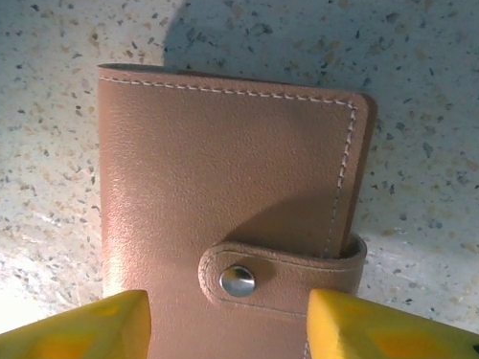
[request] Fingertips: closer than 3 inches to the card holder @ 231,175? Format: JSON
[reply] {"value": true}
